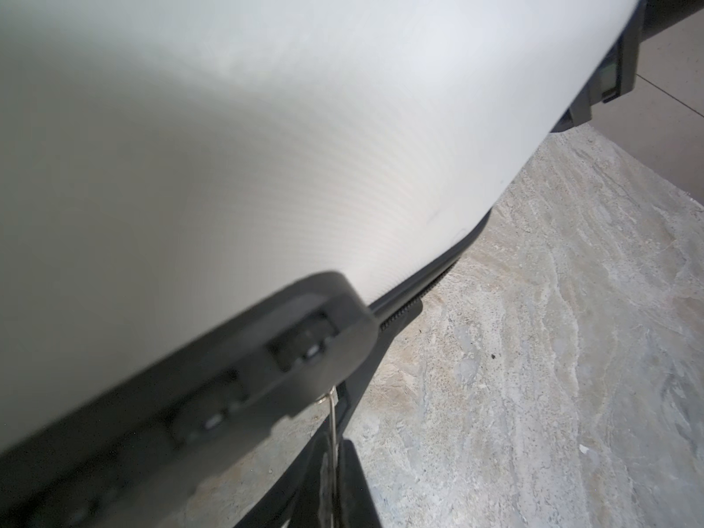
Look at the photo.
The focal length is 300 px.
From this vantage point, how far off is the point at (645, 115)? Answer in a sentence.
From the lens, the point at (645, 115) is about 49.6 cm away.
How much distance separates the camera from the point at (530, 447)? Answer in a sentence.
The estimated depth of the point at (530, 447) from the camera is 21.3 cm.
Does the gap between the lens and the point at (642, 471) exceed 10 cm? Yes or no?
yes
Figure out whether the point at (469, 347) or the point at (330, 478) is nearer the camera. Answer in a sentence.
Of the point at (330, 478) and the point at (469, 347), the shallower in depth is the point at (330, 478).
